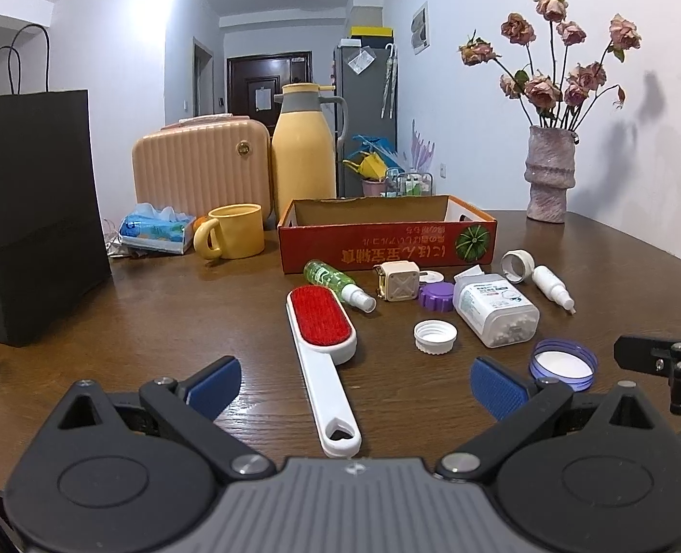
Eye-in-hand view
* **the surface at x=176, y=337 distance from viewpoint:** 0.37 m
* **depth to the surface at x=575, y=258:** 0.55 m
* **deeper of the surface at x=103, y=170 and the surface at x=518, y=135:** The surface at x=103, y=170
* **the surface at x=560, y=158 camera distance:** 0.71 m
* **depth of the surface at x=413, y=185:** 2.23 m
